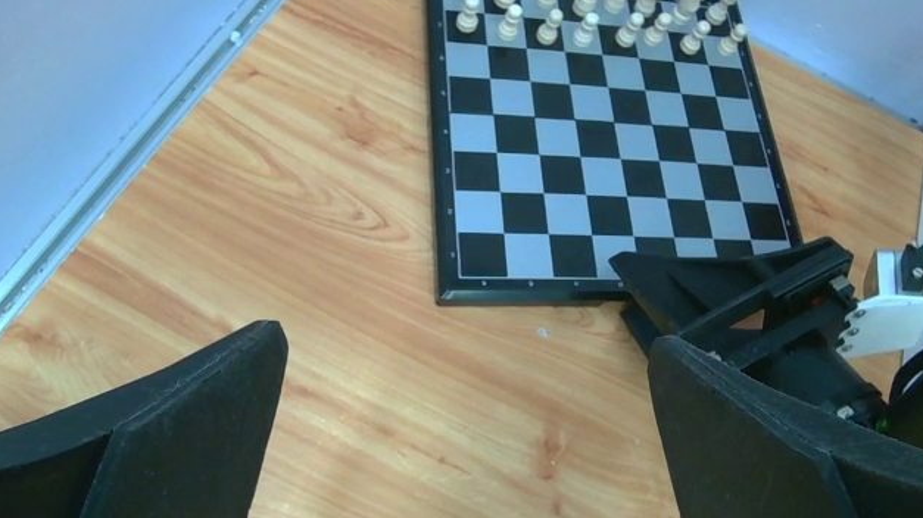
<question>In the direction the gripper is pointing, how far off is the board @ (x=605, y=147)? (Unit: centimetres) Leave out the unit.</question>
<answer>29.2</answer>
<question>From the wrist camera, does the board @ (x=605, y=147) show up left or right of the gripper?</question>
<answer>right</answer>
